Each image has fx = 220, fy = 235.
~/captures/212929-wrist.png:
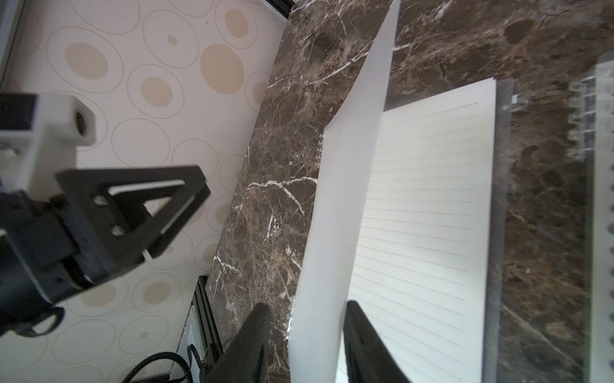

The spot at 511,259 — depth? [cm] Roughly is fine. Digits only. 13
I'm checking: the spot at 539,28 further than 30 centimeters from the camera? No
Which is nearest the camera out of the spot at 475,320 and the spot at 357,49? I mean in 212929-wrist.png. spot at 475,320
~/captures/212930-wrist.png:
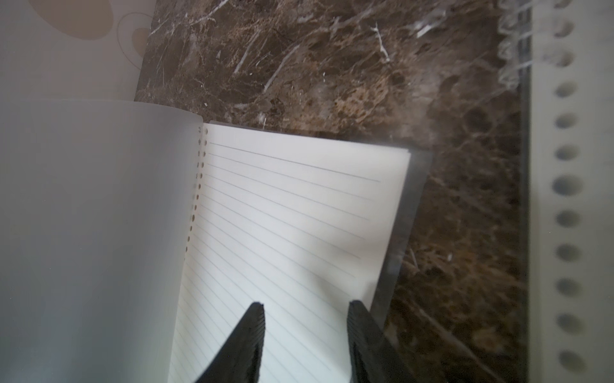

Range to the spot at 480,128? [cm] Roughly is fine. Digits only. 9
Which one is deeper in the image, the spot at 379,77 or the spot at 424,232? spot at 379,77
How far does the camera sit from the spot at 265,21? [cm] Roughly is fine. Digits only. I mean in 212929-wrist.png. 57
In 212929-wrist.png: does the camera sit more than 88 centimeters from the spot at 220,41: No
